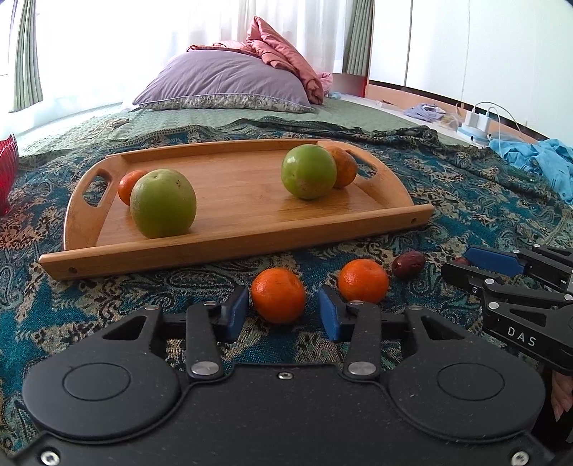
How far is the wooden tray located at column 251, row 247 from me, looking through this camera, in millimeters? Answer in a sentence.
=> The wooden tray located at column 251, row 247 is at a depth of 205 millimeters.
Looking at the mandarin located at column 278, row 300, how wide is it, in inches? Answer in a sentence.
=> The width across the mandarin located at column 278, row 300 works out to 1.2 inches.
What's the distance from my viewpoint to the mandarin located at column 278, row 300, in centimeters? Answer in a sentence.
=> In this image, the depth of the mandarin located at column 278, row 300 is roughly 14.7 centimeters.
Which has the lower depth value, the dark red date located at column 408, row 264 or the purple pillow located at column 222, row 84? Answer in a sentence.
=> Comparing the dark red date located at column 408, row 264 and the purple pillow located at column 222, row 84, the smaller distance from the camera belongs to the dark red date.
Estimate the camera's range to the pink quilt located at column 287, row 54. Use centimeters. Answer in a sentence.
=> The pink quilt located at column 287, row 54 is at a depth of 98.4 centimeters.
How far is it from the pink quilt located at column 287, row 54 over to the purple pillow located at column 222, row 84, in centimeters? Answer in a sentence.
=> The pink quilt located at column 287, row 54 and the purple pillow located at column 222, row 84 sit about 35.6 centimeters from each other.
